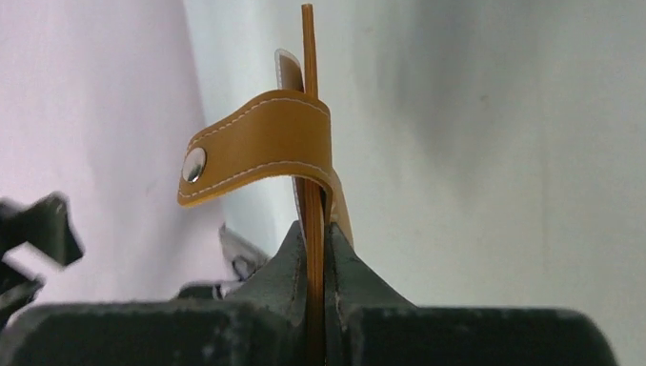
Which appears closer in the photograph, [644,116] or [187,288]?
[644,116]

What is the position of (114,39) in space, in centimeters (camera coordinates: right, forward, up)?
(-37.7, 73.4, 26.0)

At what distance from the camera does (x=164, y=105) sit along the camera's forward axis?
2.574 feet

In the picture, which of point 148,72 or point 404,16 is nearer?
point 404,16

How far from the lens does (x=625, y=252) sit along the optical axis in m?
0.166

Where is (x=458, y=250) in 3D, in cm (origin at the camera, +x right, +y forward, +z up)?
(8.3, 25.1, -4.1)

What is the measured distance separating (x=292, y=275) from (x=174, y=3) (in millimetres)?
820

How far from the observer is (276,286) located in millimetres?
88

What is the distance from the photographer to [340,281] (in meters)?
0.091

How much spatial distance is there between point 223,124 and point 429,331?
9.3 centimetres

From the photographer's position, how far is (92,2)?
2.338 feet

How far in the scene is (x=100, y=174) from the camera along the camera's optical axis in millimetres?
744

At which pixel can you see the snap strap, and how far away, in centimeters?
(260, 144), 10.3 centimeters

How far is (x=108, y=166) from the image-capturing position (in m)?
0.749

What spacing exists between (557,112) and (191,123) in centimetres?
73.5

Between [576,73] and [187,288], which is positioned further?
[187,288]

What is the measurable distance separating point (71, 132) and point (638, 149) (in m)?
0.800

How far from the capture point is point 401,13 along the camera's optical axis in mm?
253
